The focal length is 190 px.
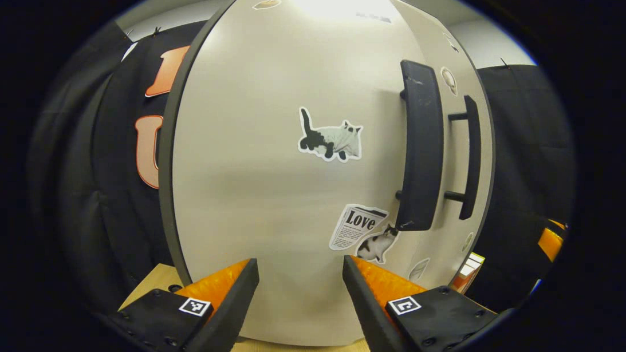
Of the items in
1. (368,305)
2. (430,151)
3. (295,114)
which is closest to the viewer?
(368,305)

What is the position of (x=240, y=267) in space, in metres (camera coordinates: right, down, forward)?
(-0.056, 0.083, 0.121)

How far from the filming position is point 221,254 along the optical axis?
0.492 feet

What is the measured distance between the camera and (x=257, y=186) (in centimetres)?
14.7

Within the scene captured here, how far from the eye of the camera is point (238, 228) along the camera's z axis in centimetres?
14.9

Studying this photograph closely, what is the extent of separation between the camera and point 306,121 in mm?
145

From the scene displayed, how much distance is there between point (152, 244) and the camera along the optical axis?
1.801 ft

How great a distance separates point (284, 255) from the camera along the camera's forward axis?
0.155m

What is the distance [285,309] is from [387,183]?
20.3cm

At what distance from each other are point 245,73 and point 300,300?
0.906 feet

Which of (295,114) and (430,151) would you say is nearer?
(430,151)

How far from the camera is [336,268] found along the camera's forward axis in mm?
162

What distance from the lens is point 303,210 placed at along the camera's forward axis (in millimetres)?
152

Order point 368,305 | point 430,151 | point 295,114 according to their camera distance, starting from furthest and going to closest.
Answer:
point 295,114 > point 430,151 > point 368,305

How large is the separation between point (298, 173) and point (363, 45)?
169mm

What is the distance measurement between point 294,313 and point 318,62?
31.9cm

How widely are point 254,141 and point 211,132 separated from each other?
4.1 cm

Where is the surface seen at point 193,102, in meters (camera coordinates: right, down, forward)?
(-0.110, -0.080, 0.133)

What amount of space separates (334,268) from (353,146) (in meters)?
0.134

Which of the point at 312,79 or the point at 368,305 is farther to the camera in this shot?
the point at 312,79

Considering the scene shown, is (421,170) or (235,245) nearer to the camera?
(421,170)

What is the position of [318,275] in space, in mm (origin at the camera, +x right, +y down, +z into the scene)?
(8, 115, 161)

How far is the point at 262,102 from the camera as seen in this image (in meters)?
0.140
